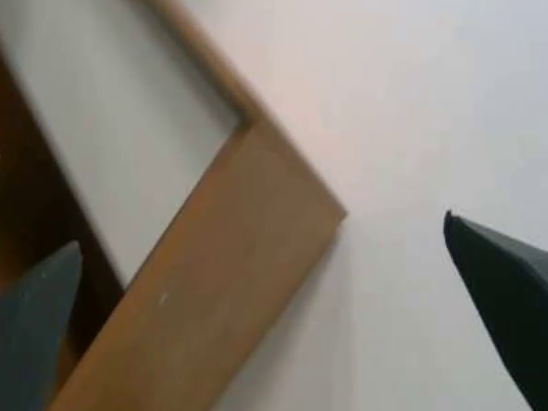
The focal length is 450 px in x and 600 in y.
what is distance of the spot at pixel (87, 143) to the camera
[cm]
41.9 cm
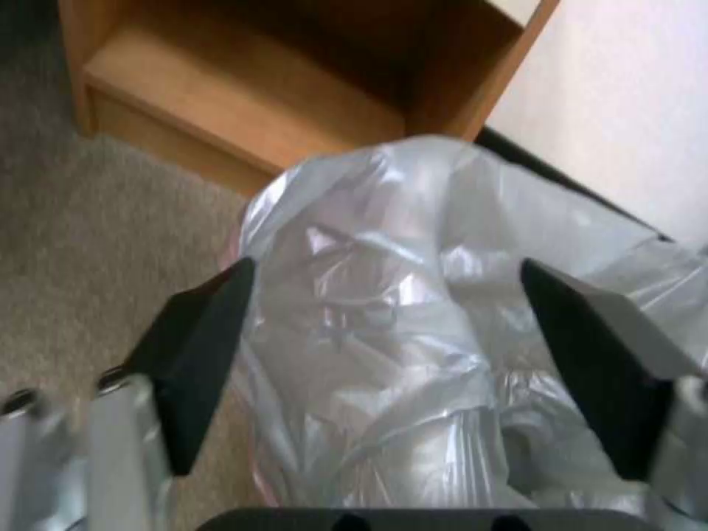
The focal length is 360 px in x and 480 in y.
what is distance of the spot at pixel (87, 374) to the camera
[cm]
31.2 cm
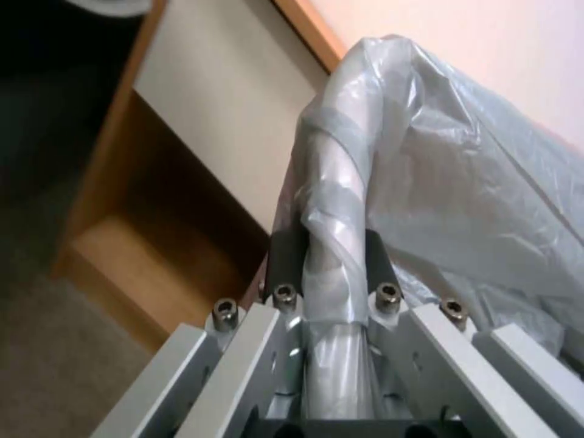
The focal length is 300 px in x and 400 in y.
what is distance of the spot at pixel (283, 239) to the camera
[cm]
11.8 cm
